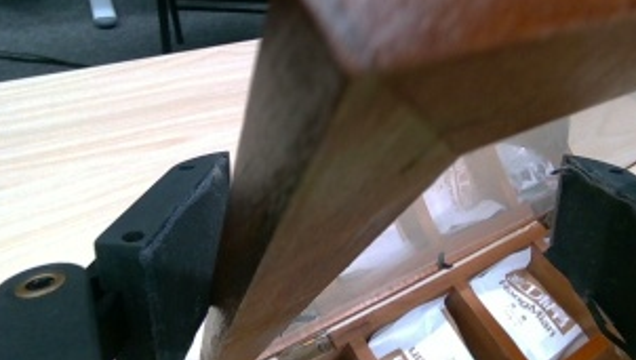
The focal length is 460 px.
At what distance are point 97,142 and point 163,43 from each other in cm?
83.6

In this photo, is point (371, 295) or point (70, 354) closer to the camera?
point (70, 354)

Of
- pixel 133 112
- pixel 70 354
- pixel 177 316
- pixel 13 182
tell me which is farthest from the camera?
pixel 133 112

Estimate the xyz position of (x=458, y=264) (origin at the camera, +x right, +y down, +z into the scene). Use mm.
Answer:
(75, 45, 239)

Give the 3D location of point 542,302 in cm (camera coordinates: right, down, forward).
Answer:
(12.2, 6.7, 24.2)

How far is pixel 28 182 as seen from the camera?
31.1 cm

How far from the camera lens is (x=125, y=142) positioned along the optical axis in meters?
0.345

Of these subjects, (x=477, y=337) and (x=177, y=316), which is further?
(x=477, y=337)

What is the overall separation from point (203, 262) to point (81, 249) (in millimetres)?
230

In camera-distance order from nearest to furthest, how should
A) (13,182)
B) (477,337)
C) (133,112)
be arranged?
(477,337)
(13,182)
(133,112)

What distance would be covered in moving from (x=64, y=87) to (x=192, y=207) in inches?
14.04

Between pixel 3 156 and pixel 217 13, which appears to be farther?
pixel 217 13

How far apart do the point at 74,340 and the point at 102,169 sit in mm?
294

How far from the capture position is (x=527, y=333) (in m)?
0.227

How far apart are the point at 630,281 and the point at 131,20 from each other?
173.1 cm

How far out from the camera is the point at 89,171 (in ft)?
1.059

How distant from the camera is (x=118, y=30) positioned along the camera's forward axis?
1505 mm

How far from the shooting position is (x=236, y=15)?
5.475ft

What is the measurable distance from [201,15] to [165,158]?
1.448 m

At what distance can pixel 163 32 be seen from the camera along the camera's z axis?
1079 mm

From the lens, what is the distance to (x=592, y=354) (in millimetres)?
213

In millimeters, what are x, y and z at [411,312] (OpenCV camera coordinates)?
(46, 65, 222)

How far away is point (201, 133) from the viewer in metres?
0.360
